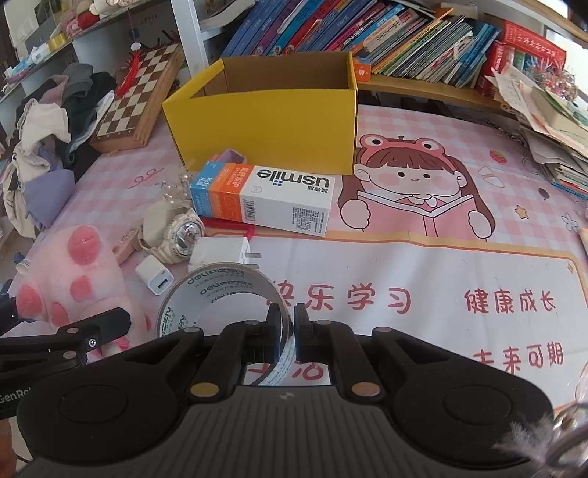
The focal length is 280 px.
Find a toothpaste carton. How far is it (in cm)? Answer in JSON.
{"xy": [284, 199], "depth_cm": 25.8}
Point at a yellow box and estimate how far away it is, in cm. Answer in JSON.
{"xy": [286, 111], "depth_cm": 28.0}
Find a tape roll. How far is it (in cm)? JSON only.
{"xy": [215, 281], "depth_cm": 16.0}
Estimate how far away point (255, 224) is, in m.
0.29
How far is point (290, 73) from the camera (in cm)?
42.3
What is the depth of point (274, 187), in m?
0.27
